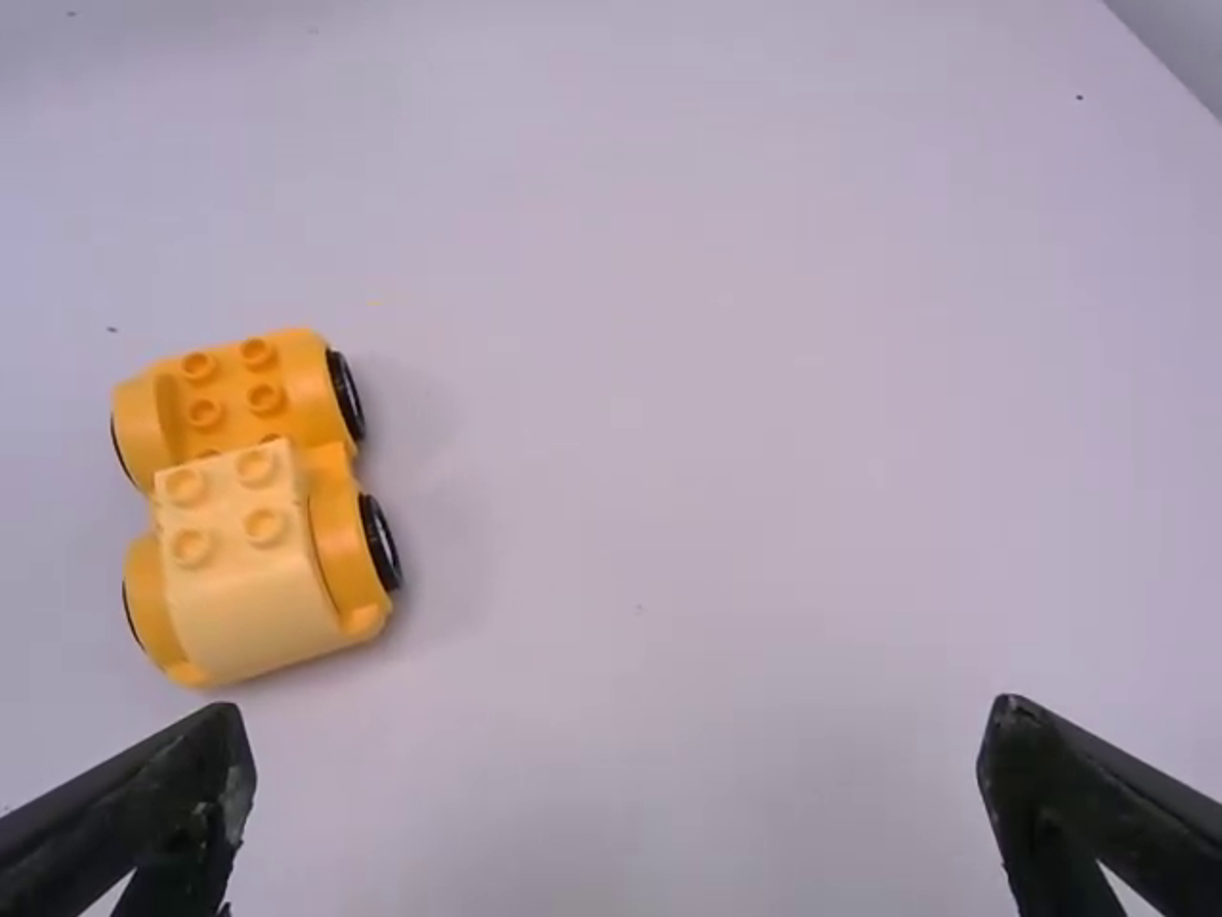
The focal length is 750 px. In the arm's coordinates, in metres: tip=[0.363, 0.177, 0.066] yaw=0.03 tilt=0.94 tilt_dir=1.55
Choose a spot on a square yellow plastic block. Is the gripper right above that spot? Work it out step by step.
Square yellow plastic block: pixel (249, 602)
Going straight down, the gripper lands at: (593, 800)
Error right in the image ≈ -0.079 m
Error up in the image ≈ 0.038 m
Image right, in the arm's axes = (cos(yaw), sin(yaw)) = (cos(0.03), sin(0.03)) = (1.000, 0.030)
Image up, in the arm's axes = (-sin(yaw), cos(yaw)) = (-0.030, 1.000)
Move = error right × image right + error up × image up = -0.079 × (1.000, 0.030) + 0.038 × (-0.030, 1.000) = (-0.080, 0.036) m
Target = tip + move = (0.363, 0.177) + (-0.080, 0.036) = (0.283, 0.213) m
Length of the move = √((-0.080)² + 0.036²) = 0.088 m
Lined up (within 0.02 m)? 0.088 ≥ 0.02, so no
